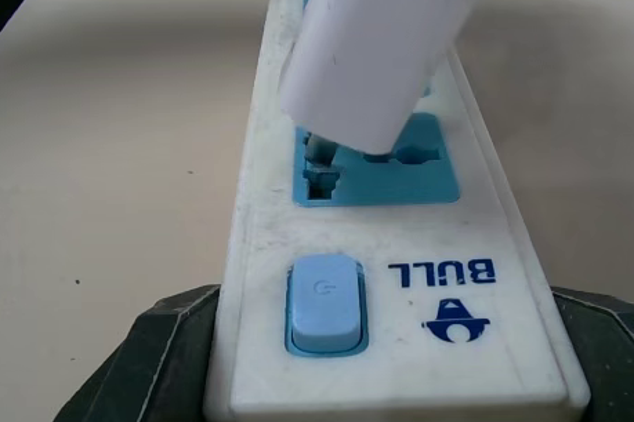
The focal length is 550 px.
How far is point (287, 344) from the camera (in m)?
0.081
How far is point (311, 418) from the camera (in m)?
0.074
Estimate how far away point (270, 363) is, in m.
0.078
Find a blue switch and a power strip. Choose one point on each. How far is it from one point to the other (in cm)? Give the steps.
Blue switch: pixel (326, 287), depth ≈ 8.4 cm
Power strip: pixel (391, 355), depth ≈ 7.9 cm
Offset in the image plane ≈ 1.3 cm
Depth offset = 8.4 − 7.9 = 0.5 cm
Straight-line distance = √(offset in the image plane² + depth offset²) = √(1.3² + 0.5²) = 1.4 cm
